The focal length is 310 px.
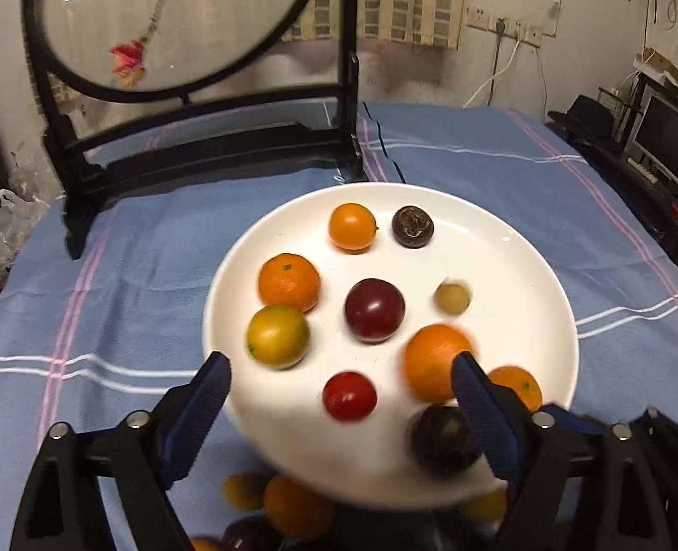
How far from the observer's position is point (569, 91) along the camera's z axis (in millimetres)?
865

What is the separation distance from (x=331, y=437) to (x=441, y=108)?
0.580m

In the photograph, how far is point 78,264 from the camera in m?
0.252

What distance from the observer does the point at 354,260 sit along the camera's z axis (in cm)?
25.0

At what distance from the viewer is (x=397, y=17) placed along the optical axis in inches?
23.34

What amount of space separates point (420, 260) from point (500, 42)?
3.522 feet

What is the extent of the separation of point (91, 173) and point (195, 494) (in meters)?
0.370

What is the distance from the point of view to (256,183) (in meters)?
0.337

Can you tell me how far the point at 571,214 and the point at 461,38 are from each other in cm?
84.5

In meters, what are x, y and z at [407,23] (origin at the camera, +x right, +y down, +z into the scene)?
(0.184, -0.676, 0.613)

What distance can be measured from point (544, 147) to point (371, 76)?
654 millimetres

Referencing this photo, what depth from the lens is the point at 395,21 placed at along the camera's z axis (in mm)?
601

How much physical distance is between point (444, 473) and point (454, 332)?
0.078m

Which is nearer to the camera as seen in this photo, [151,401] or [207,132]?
[151,401]

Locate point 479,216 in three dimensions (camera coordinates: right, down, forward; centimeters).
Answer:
(12.5, -5.2, 25.3)

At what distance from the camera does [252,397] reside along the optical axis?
0.159 m

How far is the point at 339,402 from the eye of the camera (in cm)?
15.1

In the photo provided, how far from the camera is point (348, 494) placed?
0.376 feet

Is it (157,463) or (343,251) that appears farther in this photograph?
(343,251)

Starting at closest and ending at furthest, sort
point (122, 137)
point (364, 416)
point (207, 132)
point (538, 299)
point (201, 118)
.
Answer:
point (364, 416)
point (538, 299)
point (122, 137)
point (207, 132)
point (201, 118)

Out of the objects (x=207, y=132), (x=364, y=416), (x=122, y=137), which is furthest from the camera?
(x=207, y=132)

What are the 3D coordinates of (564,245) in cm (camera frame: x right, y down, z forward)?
(25.0, -3.2, 27.7)
